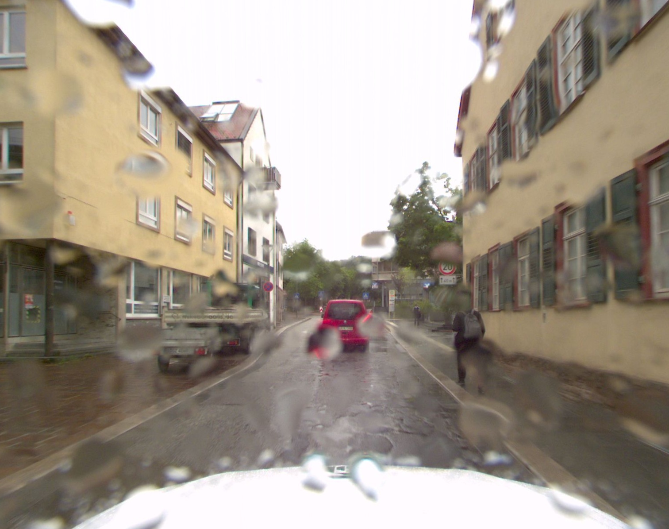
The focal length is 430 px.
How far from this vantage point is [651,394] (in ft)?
15.0

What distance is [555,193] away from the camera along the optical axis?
24.2ft

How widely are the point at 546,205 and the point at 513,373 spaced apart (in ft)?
11.8

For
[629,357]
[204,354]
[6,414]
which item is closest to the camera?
[6,414]

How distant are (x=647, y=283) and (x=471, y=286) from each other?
8.36m

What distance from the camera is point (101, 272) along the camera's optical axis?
1498cm

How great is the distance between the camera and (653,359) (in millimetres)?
4676

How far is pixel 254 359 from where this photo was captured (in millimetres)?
12003

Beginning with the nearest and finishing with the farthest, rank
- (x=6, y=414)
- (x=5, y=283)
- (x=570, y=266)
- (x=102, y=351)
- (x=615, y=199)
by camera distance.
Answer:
(x=6, y=414) < (x=615, y=199) < (x=570, y=266) < (x=102, y=351) < (x=5, y=283)

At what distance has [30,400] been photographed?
4.16 metres

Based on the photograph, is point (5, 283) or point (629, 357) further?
point (5, 283)

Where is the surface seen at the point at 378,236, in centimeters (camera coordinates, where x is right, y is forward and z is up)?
(800, 7763, 468)

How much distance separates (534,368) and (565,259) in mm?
2165

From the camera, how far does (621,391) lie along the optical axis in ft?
16.8

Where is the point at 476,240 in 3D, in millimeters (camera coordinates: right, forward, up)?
(4187, 12733, 661)

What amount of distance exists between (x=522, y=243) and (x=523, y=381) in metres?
2.95

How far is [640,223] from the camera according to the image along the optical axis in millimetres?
5096

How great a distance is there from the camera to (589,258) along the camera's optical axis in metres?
6.11

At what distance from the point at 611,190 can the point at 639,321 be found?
1675mm

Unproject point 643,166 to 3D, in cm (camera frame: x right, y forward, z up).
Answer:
(366, 517, 112)

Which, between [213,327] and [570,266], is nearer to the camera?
[570,266]

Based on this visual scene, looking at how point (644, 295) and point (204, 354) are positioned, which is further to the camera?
point (204, 354)

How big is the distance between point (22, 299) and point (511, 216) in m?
13.6
